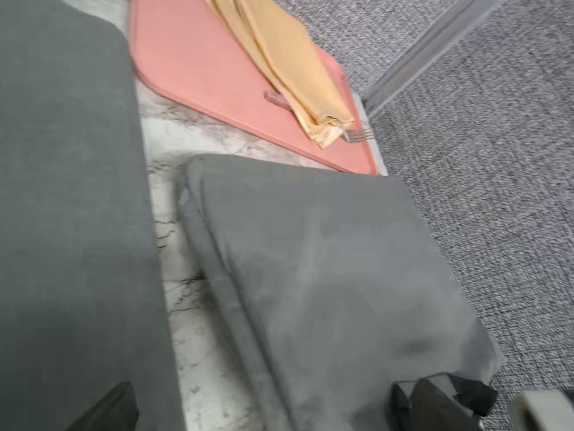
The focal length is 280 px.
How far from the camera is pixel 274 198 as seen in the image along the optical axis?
9.25 inches

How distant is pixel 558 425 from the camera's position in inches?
5.78

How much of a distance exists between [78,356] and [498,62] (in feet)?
2.205

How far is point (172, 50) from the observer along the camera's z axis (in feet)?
0.943

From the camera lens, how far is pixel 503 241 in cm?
48.0

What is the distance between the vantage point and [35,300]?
11.6 cm

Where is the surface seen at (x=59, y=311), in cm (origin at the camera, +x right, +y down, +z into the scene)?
(-10.4, 4.1, 12.0)

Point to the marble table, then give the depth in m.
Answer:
[200,370], 0.177 m

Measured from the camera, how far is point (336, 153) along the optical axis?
0.432 m

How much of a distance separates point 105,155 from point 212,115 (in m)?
0.131

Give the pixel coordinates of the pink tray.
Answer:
[204,71]

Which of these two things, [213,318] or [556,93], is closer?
[213,318]

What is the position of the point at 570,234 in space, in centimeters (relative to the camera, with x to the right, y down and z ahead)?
(39.3, 2.6, 42.7)

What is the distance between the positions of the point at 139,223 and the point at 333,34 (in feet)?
1.731

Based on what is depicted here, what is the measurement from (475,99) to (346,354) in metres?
0.522

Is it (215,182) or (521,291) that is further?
(521,291)

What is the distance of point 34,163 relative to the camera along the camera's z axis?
0.140m

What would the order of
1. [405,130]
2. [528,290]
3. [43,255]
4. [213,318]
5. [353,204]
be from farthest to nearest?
[405,130] > [528,290] > [353,204] > [213,318] > [43,255]

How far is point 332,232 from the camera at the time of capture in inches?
9.80
